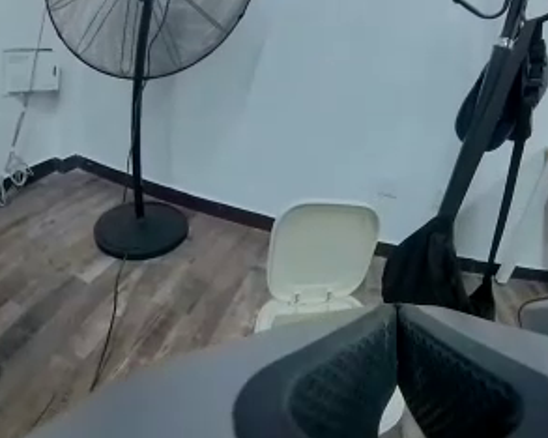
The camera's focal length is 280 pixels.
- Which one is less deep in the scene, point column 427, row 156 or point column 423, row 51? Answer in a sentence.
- Between point column 427, row 156 and point column 423, row 51, the one closer to the camera is point column 423, row 51.
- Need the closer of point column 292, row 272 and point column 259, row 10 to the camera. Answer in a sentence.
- Of point column 292, row 272 and point column 259, row 10, the camera is closer to point column 292, row 272.
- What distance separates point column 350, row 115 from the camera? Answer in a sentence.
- Point column 350, row 115 has a depth from the camera of 112.5 centimeters.
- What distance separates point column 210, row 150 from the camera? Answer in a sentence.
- Looking through the camera, point column 210, row 150 is about 142.7 centimeters away.
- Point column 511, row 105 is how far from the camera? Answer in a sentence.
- Looking through the camera, point column 511, row 105 is about 43.2 centimeters away.
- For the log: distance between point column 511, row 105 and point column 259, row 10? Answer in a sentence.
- The straight-line distance between point column 511, row 105 and point column 259, row 10 is 107.3 centimeters.
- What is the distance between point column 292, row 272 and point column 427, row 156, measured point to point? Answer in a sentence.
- distance from point column 292, row 272 to point column 427, row 156 is roughly 89.9 centimeters
